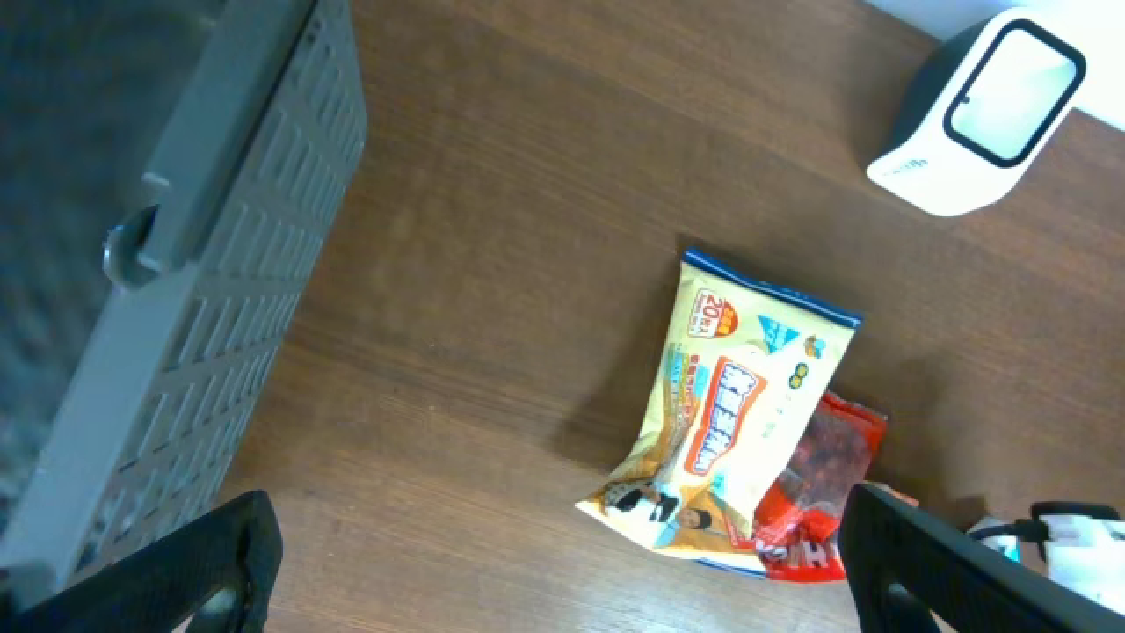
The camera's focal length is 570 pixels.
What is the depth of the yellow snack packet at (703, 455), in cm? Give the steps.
Real size ≈ 20.8 cm
Edge pixels: (665, 553), (771, 284)
Apparent size = √((771 − 665)² + (553 − 284)²) = 289 px
Distance from the camera = focal length × real size ÷ apparent size = 570 × 20.8 ÷ 289 = 41.0 cm
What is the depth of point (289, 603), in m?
0.407
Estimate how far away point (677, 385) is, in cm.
41.8
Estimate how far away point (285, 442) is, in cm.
40.5
